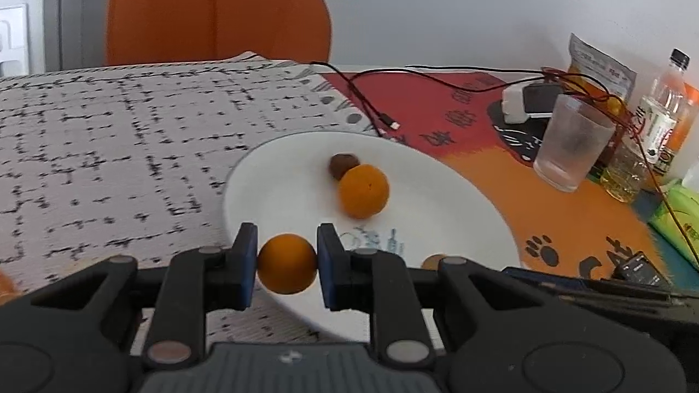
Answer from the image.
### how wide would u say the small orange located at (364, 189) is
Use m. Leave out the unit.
0.037

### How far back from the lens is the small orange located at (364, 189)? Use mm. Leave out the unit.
286

